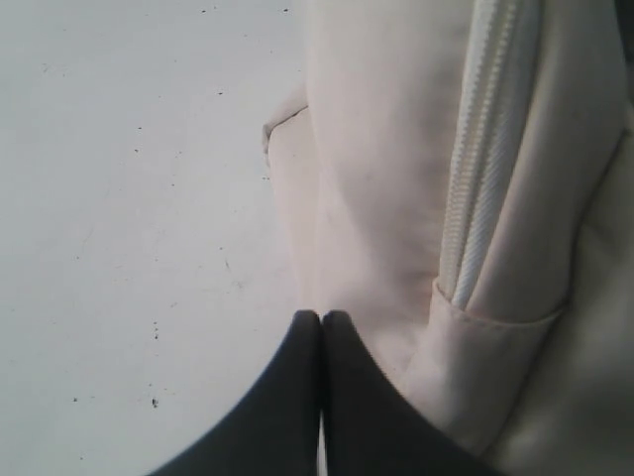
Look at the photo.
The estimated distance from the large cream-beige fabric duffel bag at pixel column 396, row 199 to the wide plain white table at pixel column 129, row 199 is 21.2cm.
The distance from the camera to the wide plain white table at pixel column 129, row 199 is 28.5cm.
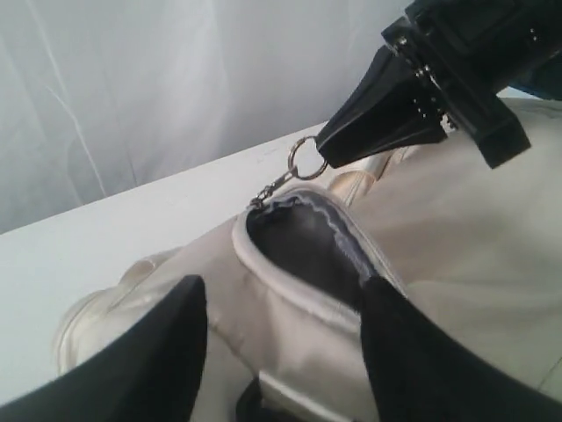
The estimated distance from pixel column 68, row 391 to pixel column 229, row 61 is 65.6cm.
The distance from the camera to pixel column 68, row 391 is 6.6cm.
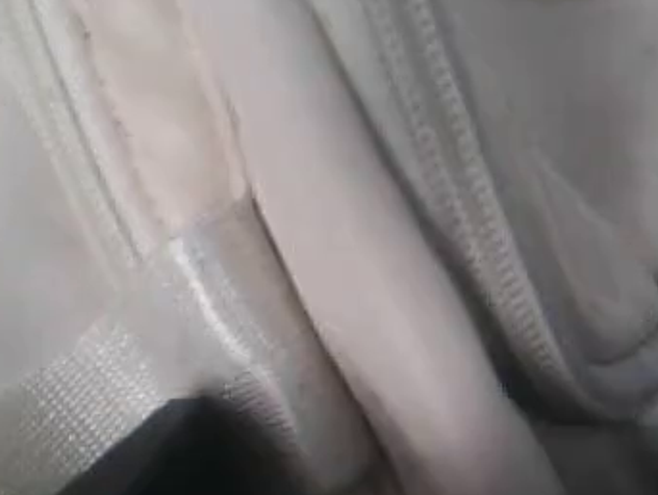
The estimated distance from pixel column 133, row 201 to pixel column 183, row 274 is 1.7cm.
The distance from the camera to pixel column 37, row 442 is 11.9cm.
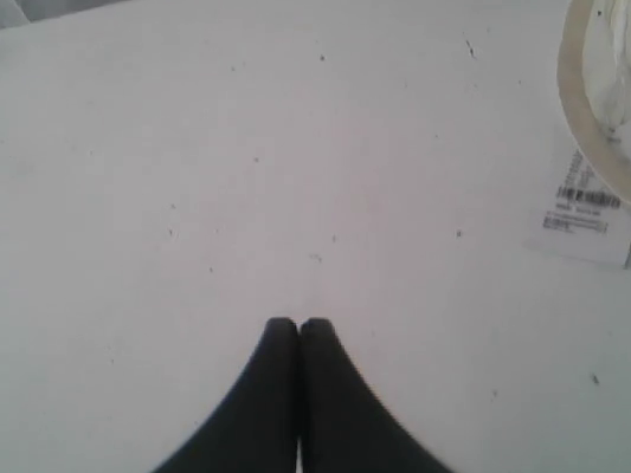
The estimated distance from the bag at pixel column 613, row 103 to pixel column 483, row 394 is 18.1cm.
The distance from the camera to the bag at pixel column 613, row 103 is 31.5cm.
